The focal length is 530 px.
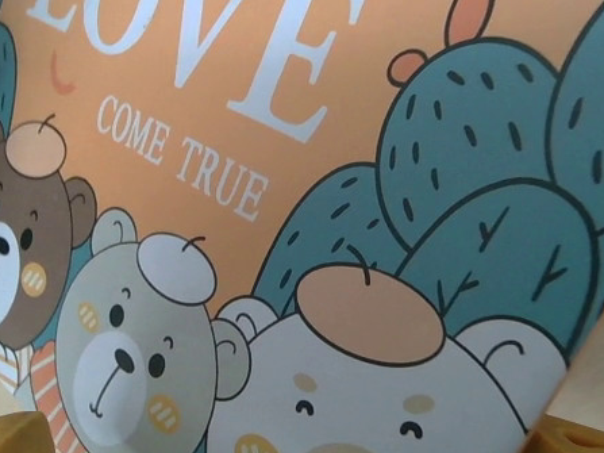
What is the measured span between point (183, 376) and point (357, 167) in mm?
47

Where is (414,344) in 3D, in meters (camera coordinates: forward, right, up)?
(0.070, 0.015, -0.015)

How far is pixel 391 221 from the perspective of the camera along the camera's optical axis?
7.2 cm

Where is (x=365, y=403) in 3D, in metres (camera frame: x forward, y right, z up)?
(0.073, 0.009, -0.024)

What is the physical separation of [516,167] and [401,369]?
2.9 cm

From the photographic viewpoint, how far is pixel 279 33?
83mm

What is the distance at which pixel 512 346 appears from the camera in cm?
6.5

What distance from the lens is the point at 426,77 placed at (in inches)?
2.78

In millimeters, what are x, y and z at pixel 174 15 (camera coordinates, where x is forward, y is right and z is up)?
(94, -22, 37)

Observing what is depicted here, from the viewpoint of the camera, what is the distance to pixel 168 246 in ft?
0.304

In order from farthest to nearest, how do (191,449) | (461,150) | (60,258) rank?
1. (60,258)
2. (191,449)
3. (461,150)

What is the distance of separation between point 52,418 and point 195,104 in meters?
0.073

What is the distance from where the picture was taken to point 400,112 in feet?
0.237

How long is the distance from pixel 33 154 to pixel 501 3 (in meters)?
0.097

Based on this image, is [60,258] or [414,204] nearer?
[414,204]

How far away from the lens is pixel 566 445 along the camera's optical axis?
0.079 meters

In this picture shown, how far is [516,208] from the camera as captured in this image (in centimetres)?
6.5

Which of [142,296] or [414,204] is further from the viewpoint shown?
[142,296]

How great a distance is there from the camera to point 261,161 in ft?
0.274

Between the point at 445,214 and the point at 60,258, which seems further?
the point at 60,258

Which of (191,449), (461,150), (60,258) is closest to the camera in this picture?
(461,150)

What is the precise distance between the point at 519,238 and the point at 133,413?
73 millimetres

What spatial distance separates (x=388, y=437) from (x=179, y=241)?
0.047 meters
